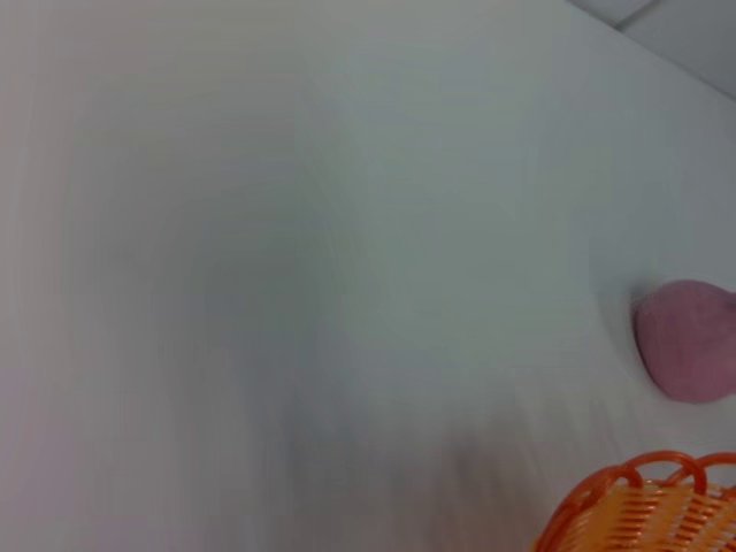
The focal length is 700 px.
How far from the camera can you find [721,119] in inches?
24.00

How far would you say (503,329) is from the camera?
298mm

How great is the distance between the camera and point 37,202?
18.7 cm

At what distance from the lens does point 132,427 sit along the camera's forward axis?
0.180 metres

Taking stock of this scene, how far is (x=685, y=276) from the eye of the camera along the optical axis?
43.9cm

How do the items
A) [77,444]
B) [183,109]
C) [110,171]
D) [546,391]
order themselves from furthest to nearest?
[546,391], [183,109], [110,171], [77,444]

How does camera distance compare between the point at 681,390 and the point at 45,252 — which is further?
the point at 681,390

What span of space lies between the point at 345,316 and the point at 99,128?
0.098m

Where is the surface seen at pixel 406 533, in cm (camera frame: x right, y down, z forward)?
(1.5, 8.1, 22.4)

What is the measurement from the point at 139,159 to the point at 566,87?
0.985 feet

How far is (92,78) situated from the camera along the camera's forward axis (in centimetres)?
21.3

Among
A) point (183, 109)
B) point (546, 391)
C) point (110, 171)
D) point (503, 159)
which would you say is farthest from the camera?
point (503, 159)

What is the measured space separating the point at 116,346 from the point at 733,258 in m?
0.458

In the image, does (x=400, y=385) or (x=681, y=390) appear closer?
(x=400, y=385)

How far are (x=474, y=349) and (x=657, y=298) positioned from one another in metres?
0.136

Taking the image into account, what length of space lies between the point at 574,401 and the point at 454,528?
0.331 feet

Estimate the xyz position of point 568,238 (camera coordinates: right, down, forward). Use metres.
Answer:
(0.108, -0.021, 0.363)

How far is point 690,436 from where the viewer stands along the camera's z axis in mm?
366

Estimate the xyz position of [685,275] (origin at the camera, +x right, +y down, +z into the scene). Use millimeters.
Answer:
(203, -3, 440)

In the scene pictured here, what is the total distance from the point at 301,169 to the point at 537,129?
0.592 feet

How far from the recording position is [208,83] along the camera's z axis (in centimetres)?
24.2

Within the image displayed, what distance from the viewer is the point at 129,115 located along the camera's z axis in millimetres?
216
